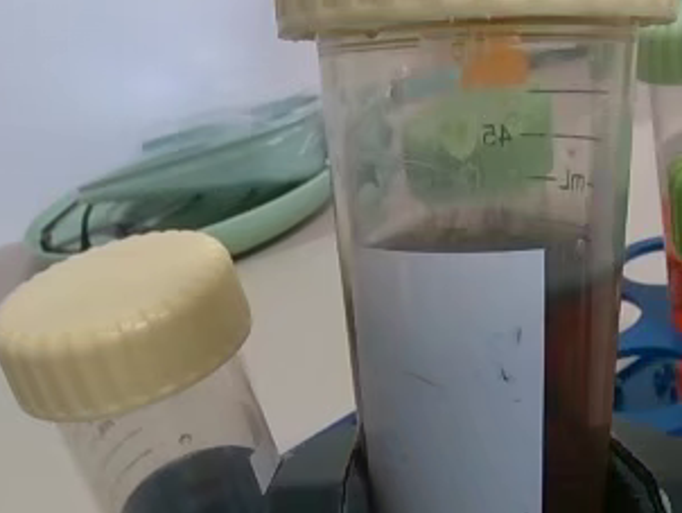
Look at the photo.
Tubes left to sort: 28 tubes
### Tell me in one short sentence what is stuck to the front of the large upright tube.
A blank-looking white label is on the front of the large tube.

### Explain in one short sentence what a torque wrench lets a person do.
A torque wrench lets a person tighten a bolt or nut to a set torque.

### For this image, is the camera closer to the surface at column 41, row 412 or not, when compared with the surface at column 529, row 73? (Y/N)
N.

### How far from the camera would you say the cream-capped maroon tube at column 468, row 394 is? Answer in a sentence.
Looking through the camera, the cream-capped maroon tube at column 468, row 394 is about 2.8 inches away.

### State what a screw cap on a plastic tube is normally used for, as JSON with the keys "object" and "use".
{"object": "screw cap", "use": "sealing the tube so its contents do not spill"}

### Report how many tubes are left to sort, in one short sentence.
There are 28 tubes left to sort.

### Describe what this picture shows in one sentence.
Clear plastic tubes with cream screw caps and dark contents stand close to the camera, with a pale green object and something blue on a light surface behind them.

